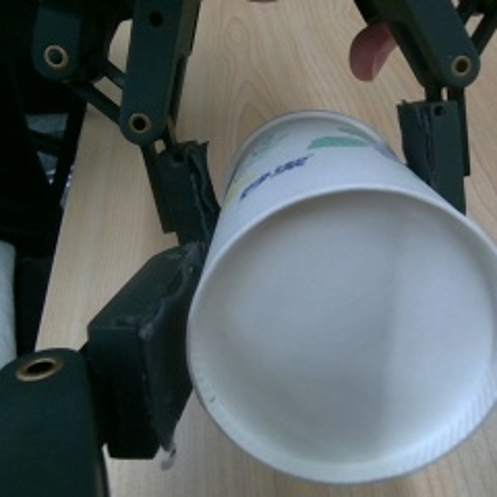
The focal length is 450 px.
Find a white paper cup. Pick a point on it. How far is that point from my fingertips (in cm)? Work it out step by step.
Where the fingertips would meet: at (349, 274), depth: about 11.2 cm
White paper cup: at (353, 340), depth: about 7.4 cm
Forward = object depth - fingertip depth = 7.4 - 11.2 = -3.8 cm
Right of the fingertips: about -0.2 cm
Down from the fingertips: about 0.9 cm
Distance = sqrt(forward^2 + right^2 + down^2) = sqrt((-3.8)^2 + (-0.2)^2 + 0.9^2) = 3.9 cm
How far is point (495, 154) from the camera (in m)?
0.256
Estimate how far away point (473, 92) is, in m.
0.288
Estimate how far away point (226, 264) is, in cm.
7.1
